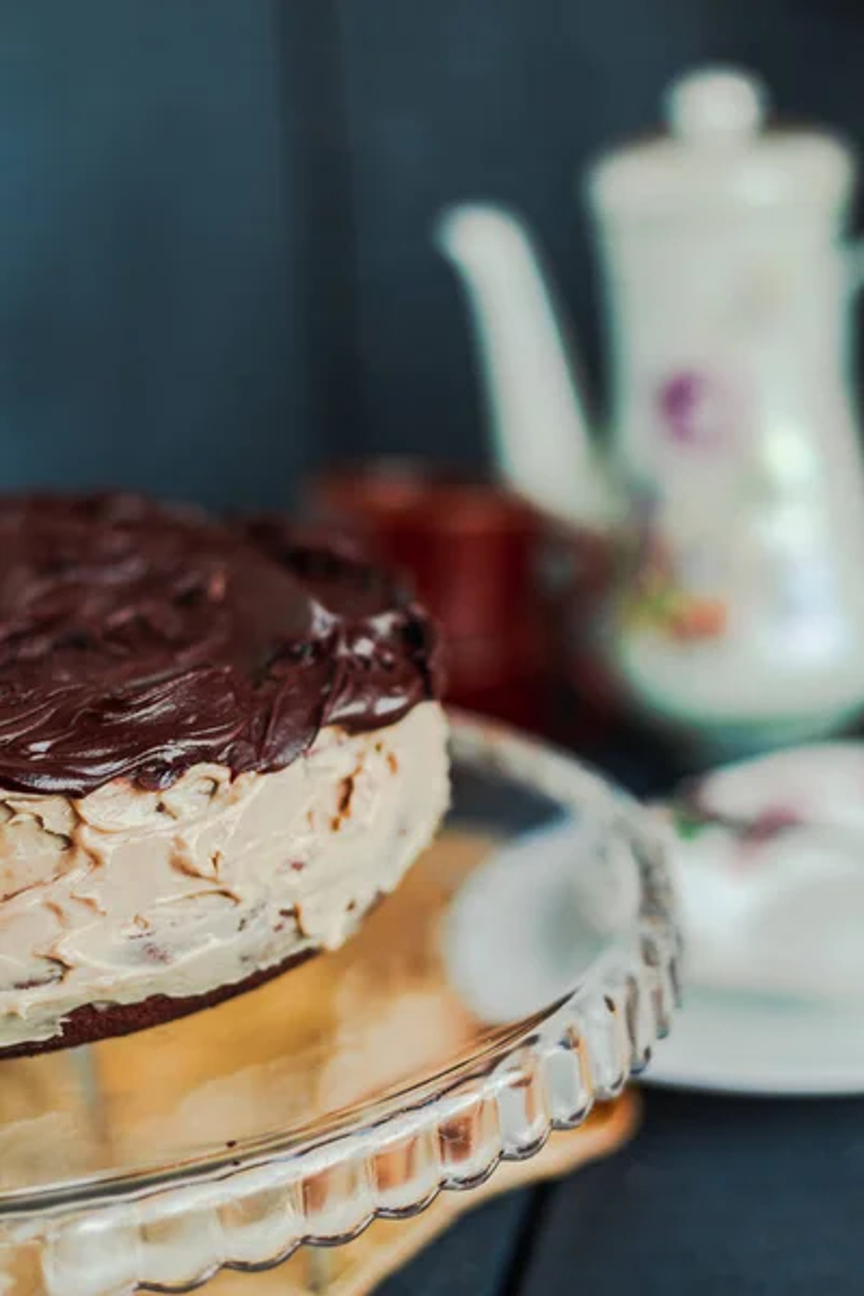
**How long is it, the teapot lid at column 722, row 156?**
0.086 metres

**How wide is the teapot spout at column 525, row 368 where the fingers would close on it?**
0.029 metres

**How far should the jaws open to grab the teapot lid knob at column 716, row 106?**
0.032 metres

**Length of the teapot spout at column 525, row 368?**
0.120 metres

